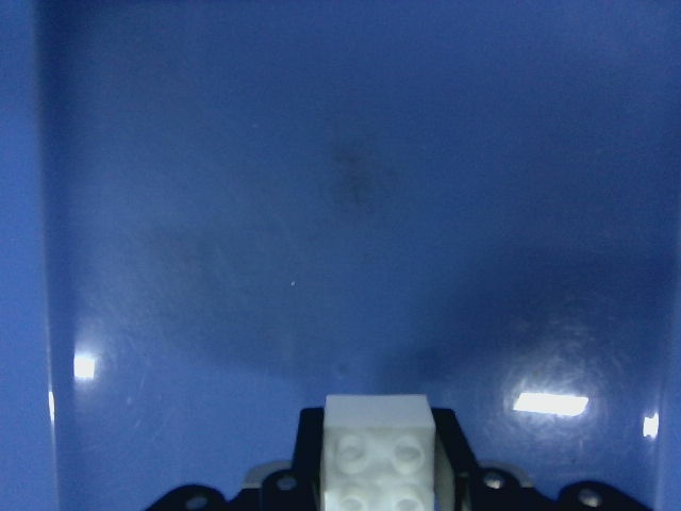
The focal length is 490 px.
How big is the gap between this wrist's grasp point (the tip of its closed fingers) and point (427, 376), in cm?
2.5

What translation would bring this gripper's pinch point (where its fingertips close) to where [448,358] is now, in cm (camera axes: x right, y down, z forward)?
(2.3, -2.3, 0.7)

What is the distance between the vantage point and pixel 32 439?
174 mm

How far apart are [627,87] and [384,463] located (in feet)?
0.447

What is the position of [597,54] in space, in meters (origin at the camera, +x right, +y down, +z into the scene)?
(0.079, -0.062, 0.153)

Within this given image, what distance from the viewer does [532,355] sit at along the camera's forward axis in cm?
16.5

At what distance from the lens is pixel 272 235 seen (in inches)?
6.57

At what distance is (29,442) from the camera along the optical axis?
0.173 m

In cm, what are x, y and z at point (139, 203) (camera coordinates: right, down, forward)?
(-7.0, -1.7, 16.9)

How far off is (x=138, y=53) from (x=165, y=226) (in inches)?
2.26

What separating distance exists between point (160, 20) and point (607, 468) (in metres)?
0.213

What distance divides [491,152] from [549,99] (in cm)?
2.4

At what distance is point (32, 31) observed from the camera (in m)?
0.162

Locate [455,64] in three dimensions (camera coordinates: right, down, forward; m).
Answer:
(0.035, -0.060, 0.156)

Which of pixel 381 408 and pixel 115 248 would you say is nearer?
pixel 381 408

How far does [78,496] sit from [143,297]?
0.267 feet

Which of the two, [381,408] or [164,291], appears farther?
[164,291]

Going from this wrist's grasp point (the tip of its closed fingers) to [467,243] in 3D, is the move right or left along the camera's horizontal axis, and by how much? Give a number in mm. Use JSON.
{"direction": "right", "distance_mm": 29}

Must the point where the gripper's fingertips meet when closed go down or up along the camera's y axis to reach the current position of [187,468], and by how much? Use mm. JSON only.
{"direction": "down", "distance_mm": 20}

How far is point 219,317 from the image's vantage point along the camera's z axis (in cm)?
17.2

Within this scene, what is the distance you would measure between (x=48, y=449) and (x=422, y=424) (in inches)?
5.43

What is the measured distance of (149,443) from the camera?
0.179m

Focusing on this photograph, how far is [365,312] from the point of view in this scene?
6.60 inches

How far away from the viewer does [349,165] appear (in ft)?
0.533
